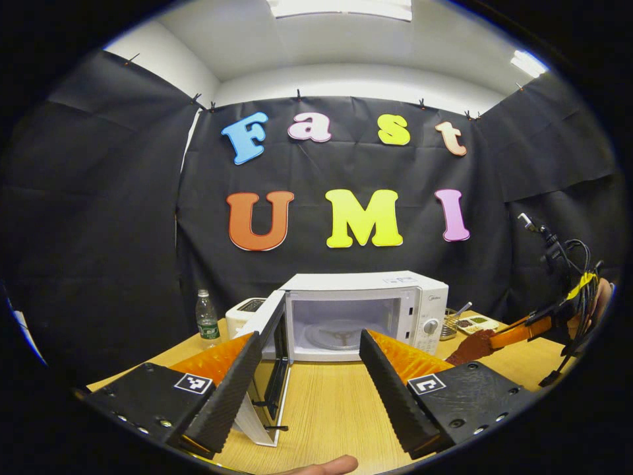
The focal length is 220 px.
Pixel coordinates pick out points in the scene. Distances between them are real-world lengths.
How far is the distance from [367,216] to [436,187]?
40.5cm

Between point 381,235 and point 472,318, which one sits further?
point 381,235

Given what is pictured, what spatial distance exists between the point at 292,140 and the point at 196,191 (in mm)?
542

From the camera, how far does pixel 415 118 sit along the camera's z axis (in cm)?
94.8

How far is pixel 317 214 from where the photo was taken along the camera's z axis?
899 mm

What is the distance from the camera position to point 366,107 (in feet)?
3.109

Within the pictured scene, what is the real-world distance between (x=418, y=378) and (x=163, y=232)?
1.003 meters

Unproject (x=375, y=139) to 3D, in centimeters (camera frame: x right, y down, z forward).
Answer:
(29.8, -56.4, 93.4)

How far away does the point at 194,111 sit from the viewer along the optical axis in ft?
2.806

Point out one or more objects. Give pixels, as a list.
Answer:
- open microwave (365, 310)

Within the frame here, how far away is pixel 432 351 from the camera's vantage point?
39.1 centimetres

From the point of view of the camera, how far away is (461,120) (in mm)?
938

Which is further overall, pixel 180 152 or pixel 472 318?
pixel 180 152

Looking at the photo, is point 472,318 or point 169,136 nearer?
point 472,318

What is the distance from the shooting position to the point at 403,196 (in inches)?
35.32

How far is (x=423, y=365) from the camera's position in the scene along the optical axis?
3.23 inches

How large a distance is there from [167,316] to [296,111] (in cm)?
133.2

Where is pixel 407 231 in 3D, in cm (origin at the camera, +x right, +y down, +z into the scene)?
(40.5, -3.3, 87.4)
